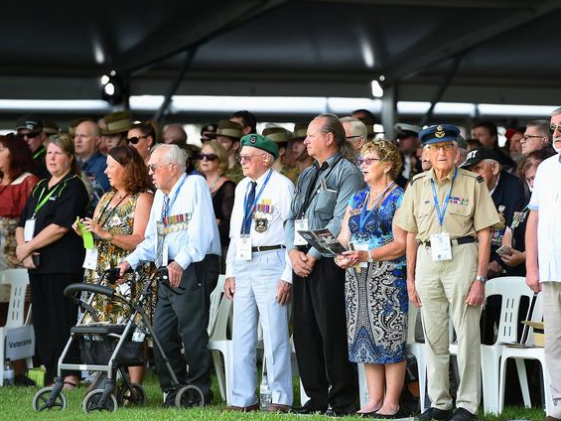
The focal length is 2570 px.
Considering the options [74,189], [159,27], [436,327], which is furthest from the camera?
[159,27]

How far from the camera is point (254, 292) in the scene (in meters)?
16.8

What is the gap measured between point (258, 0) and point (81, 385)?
15611mm

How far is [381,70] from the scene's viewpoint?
43503 mm

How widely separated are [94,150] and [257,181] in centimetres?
561

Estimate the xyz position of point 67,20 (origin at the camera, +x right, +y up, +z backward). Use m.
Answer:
(-2.85, 2.54, -34.32)

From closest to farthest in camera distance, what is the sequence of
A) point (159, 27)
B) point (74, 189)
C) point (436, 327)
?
point (436, 327) → point (74, 189) → point (159, 27)

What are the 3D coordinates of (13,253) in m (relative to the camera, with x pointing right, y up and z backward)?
(-2.26, -0.37, -21.75)

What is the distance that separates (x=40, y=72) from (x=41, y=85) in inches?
10.5

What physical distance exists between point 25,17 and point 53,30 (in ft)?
5.38

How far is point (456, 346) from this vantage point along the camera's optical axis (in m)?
15.9

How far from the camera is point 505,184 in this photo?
58.0 feet

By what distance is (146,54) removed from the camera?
3910 cm

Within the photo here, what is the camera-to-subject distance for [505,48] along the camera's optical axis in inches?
1628

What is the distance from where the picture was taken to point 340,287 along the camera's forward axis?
52.6 ft

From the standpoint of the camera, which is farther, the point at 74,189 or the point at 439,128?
the point at 74,189

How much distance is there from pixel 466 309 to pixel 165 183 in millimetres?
3464

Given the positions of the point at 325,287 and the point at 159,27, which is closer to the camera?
the point at 325,287

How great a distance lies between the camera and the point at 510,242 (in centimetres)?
1736

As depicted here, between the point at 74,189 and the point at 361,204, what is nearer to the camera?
the point at 361,204

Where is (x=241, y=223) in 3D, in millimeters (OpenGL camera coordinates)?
(-253, -88, -16766)

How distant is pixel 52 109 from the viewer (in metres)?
40.0

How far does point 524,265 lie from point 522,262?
0.99 feet
